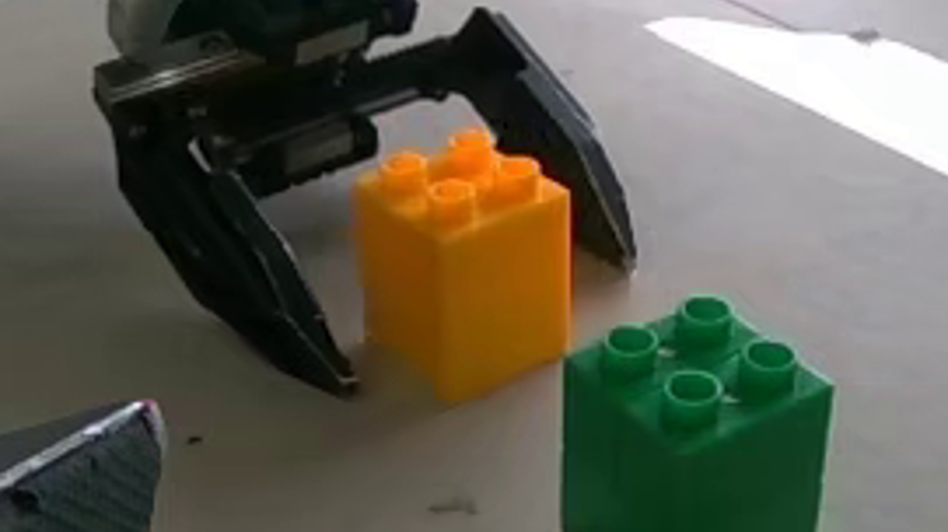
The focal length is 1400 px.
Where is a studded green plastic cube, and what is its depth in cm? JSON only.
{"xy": [697, 425], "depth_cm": 20.8}
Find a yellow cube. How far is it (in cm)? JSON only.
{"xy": [463, 232], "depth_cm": 26.1}
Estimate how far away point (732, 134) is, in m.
0.379
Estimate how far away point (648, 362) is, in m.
0.220
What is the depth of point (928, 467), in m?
0.258
